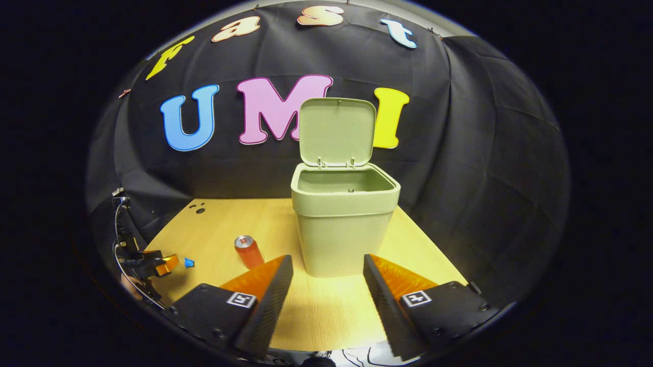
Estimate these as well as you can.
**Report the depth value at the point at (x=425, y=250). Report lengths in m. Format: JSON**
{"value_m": 0.46}

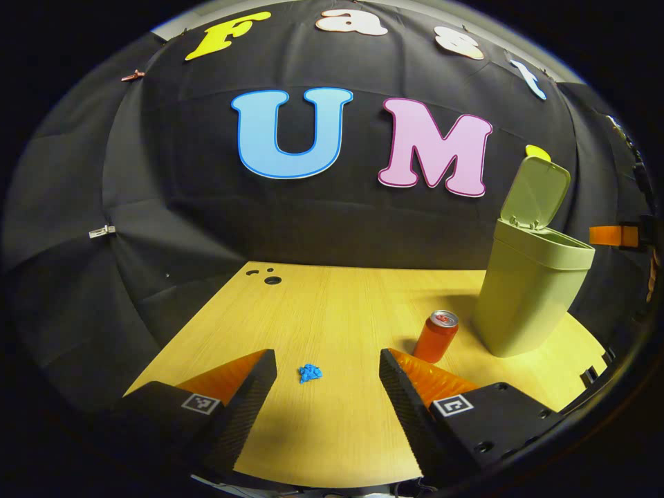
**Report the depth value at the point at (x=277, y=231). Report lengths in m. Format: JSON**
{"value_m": 0.67}

